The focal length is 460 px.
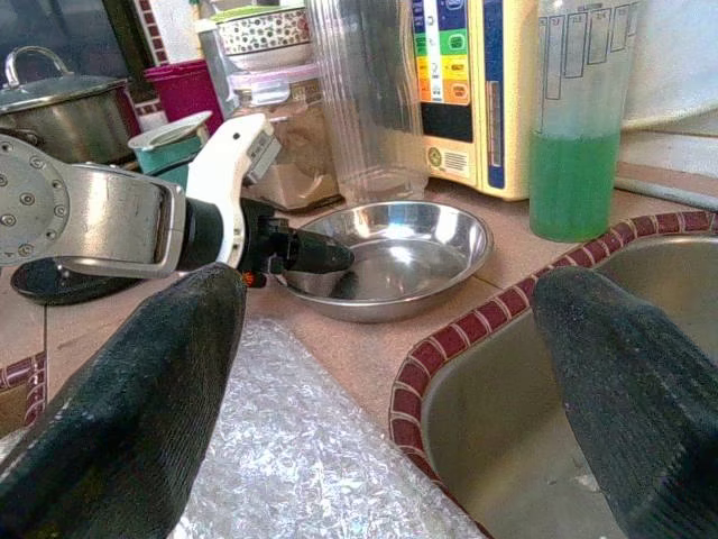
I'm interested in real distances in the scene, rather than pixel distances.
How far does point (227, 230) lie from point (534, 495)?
1.012ft

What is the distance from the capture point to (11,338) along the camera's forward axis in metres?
0.374

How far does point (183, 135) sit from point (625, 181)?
17.93 inches

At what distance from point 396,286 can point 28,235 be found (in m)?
0.234

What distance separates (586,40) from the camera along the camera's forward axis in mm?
295

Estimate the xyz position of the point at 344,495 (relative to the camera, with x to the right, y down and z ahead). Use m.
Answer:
(-0.007, 0.092, 0.175)

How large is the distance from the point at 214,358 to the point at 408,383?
19.9cm

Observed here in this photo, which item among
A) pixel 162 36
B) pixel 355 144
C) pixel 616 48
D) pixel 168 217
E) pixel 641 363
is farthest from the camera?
pixel 162 36

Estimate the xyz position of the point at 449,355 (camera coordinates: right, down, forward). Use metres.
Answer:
(0.056, 0.060, 0.287)

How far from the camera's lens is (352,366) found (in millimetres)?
278

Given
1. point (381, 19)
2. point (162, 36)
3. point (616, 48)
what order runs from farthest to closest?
point (162, 36)
point (381, 19)
point (616, 48)

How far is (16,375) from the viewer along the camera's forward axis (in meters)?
0.326

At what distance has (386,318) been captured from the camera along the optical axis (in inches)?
12.08

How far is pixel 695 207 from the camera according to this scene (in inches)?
15.42

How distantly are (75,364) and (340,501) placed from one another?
25.2cm

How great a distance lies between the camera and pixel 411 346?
28.8cm

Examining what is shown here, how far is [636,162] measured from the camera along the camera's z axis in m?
0.480

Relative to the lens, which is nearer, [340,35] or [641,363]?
[641,363]

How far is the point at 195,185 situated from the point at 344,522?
23.2 cm

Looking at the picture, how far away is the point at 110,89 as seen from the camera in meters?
0.643

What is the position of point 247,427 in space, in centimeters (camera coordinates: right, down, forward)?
(-5.5, 8.0, 21.6)

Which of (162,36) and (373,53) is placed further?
(162,36)

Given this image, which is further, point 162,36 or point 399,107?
point 162,36
